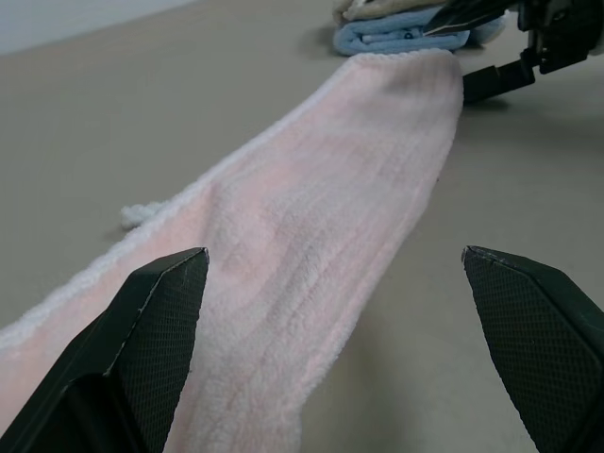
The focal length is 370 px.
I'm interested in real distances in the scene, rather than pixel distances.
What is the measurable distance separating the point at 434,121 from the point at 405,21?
0.200 m

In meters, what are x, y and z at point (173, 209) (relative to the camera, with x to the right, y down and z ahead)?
(-0.065, -0.009, 0.188)

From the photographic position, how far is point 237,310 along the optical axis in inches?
5.79

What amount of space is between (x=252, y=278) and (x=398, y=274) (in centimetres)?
6.5

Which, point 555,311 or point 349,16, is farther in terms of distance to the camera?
point 349,16

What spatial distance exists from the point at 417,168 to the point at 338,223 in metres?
0.078

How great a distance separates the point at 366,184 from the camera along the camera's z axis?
214 mm

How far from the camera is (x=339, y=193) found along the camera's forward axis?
0.673 feet

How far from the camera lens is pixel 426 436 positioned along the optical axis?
0.399 ft

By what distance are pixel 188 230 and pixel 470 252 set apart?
0.132m

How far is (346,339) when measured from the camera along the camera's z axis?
0.144m

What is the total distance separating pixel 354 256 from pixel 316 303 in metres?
0.033

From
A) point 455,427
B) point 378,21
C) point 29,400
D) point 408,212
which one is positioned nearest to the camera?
point 29,400

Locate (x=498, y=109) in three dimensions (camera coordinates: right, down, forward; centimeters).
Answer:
(15.4, -9.3, 28.9)

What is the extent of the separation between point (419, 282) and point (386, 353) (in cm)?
3.8

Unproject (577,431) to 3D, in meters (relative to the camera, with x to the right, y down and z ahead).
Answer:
(0.045, 0.034, 0.061)

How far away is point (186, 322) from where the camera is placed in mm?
86

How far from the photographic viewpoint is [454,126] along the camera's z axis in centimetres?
26.4

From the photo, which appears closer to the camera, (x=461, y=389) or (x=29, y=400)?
(x=29, y=400)

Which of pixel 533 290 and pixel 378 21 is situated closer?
pixel 533 290

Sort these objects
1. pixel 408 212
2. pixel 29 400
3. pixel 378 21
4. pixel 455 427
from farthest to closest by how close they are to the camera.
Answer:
pixel 378 21
pixel 408 212
pixel 455 427
pixel 29 400

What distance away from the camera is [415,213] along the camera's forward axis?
0.657ft

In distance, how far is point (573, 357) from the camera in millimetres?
61
